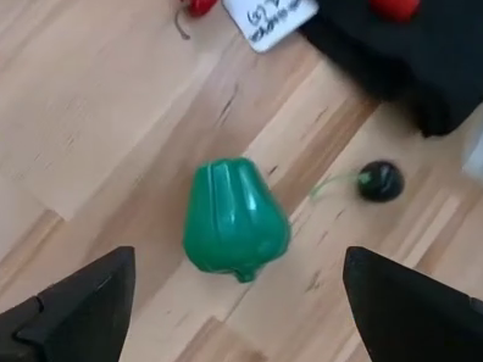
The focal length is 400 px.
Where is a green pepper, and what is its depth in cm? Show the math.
Position in the image: (238, 227)
Edge pixels: (229, 272), (250, 161)
Size in pixels = √((250 - 229)² + (272 - 161)²) = 113 px
Real size ≈ 5.2 cm
Depth = focal length · real size / size in pixels = 400 · 5.2 / 113 = 18.4 cm
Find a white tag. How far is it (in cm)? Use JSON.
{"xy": [271, 5], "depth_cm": 20.5}
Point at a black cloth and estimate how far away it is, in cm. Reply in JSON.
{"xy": [422, 61], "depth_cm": 21.4}
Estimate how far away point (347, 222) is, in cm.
23.1
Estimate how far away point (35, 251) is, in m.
0.186
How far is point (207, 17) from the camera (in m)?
0.200
